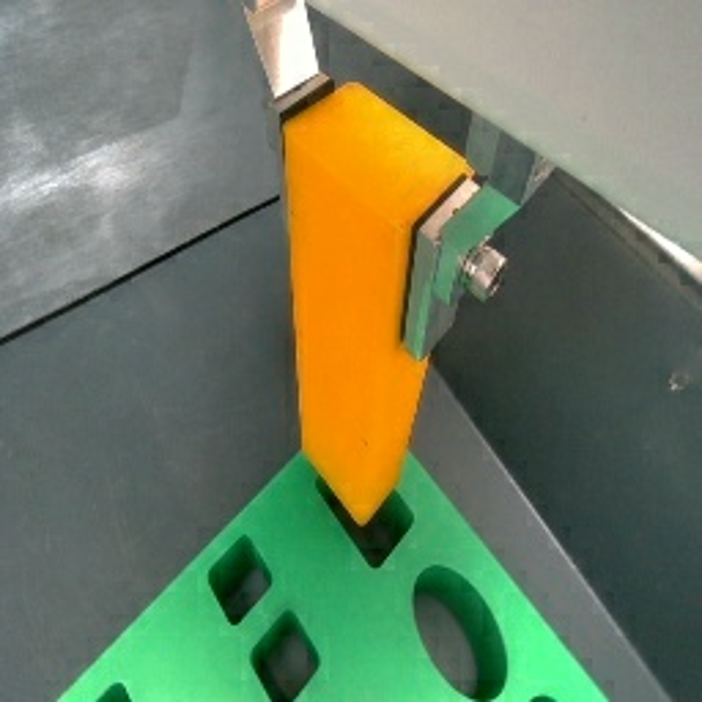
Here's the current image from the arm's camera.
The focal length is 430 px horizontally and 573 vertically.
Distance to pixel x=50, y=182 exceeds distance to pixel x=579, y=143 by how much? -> 0.277 meters
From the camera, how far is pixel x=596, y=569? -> 0.278 meters
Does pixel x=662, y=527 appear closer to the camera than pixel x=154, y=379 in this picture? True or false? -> true
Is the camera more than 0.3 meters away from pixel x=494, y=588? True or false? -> false
